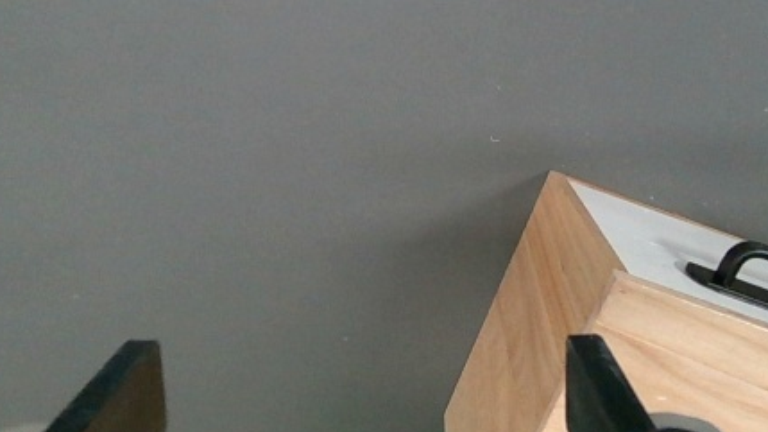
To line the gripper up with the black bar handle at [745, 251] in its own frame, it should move 22.3 cm right and 4.5 cm down.
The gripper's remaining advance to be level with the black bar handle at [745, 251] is 27.1 cm.
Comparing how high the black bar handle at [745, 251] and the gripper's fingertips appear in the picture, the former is higher.
